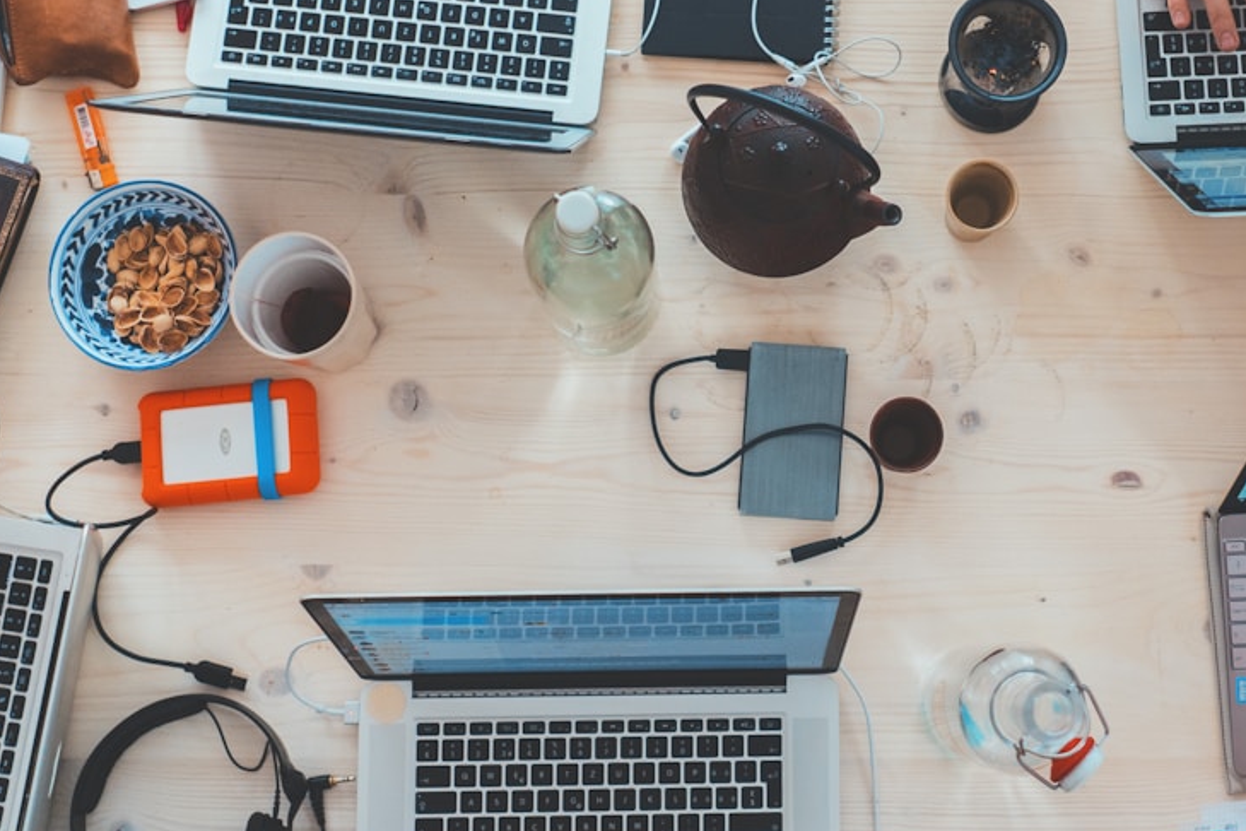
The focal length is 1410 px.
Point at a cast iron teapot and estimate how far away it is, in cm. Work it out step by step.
Pixel: (776, 180)
Edge pixels: (687, 100), (865, 233)
Size in pixels = √((865 − 687)² + (233 − 100)²) = 222 px
Real size ≈ 14.6 cm
Depth = focal length × real size ÷ size in pixels = 1410 × 14.6 ÷ 222 = 92.7 cm
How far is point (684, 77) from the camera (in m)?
1.089
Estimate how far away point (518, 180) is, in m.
1.081
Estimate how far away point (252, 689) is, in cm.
103.6
